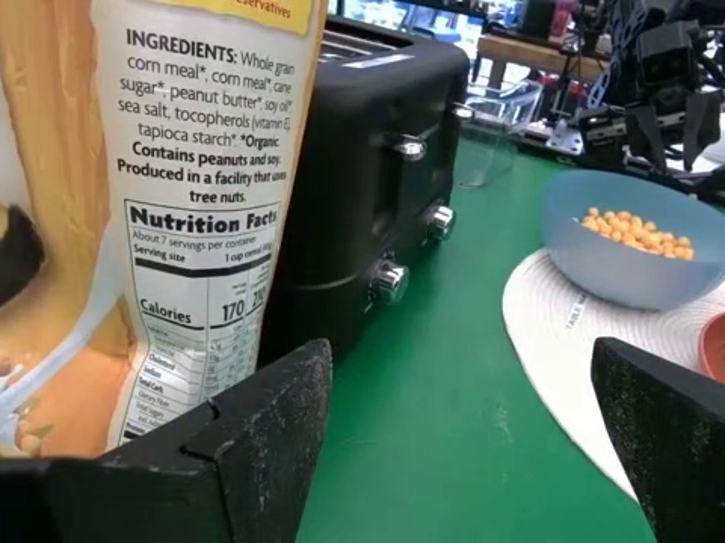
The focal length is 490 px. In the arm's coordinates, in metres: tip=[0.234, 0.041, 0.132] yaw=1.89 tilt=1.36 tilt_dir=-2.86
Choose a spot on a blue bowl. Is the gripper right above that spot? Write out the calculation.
Blue bowl: pixel (641, 279)
Going straight down, the gripper lands: below the image
Offset right in the image ≈ 0.181 m
Offset up in the image ≈ 0.236 m
Image right, in the arm's axes = (cos(yaw), sin(yaw)) = (cos(1.89), sin(1.89)) = (-0.314, 0.949)
Image up, in the arm's axes = (-sin(yaw), cos(yaw)) = (-0.949, -0.314)
Move = offset right · image right + offset up · image up = 0.181 · (-0.314, 0.949) + 0.236 · (-0.949, -0.314) = (-0.281, 0.098) m
Target = tip + move = (0.234, 0.041) + (-0.281, 0.098) = (-0.047, 0.139) m
Distance to move = √((-0.281)² + 0.098²) = 0.298 m
Lined up (within 0.02 m)? 0.298 ≥ 0.02, so no
